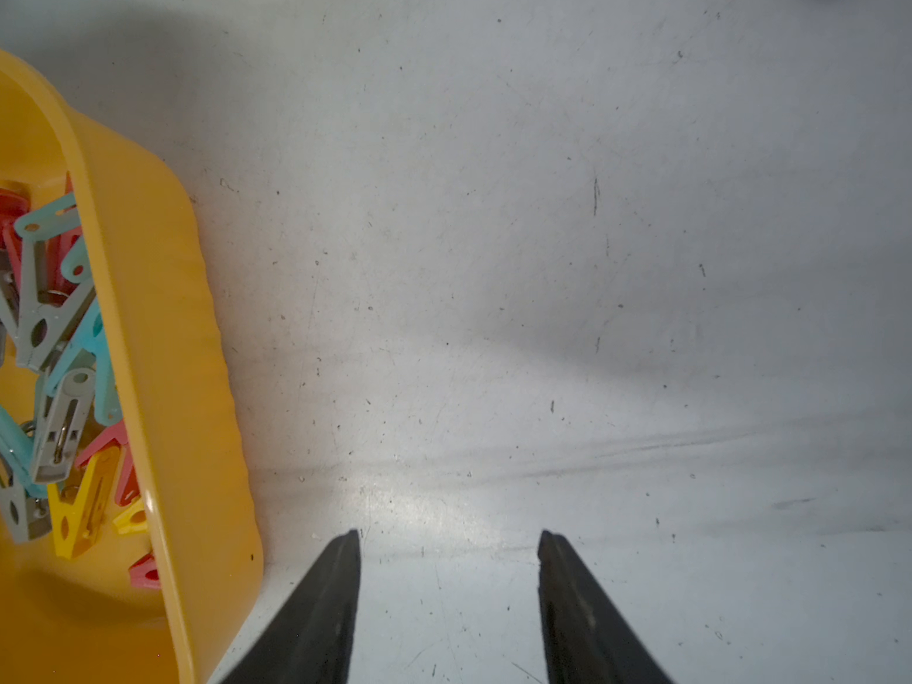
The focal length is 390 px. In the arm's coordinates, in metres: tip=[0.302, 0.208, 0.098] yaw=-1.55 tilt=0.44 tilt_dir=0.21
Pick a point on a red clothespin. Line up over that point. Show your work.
Red clothespin: pixel (1, 205)
Where the gripper would land: (471, 445)
Error right in the image ≈ -0.220 m
Error up in the image ≈ 0.103 m
Image right, in the arm's axes = (cos(yaw), sin(yaw)) = (cos(-1.55), sin(-1.55)) = (0.021, -1.000)
Image up, in the arm's axes = (-sin(yaw), cos(yaw)) = (1.000, 0.021)
Move = error right × image right + error up × image up = -0.220 × (0.021, -1.000) + 0.103 × (1.000, 0.021) = (0.098, 0.222) m
Target = tip + move = (0.302, 0.208) + (0.098, 0.222) = (0.400, 0.430) m
Length of the move = √(0.098² + 0.222²) = 0.243 m
Lined up before the move (within 0.02 m)? 0.243 ≥ 0.02, so no
